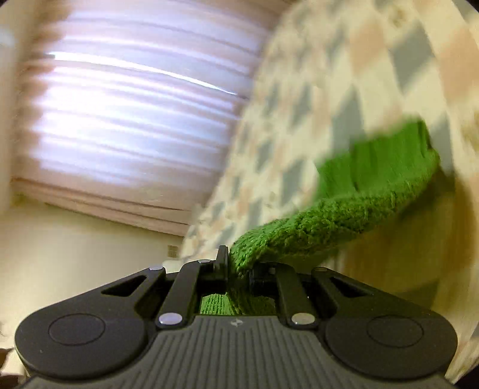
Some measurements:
Q1. Find the depth of point (100, 281). Round it.
A1. 5 feet

Q2. Is point (58, 202) further away from the camera than point (123, 90)?
A2. Yep

Q3. Which is closer to the camera if you compare point (180, 238) and the checked bedspread at (373, 53)?
A3. The checked bedspread at (373, 53)

Q4. How do point (308, 346) and point (143, 176) compare, which is closer to the camera?
A4. Point (308, 346)

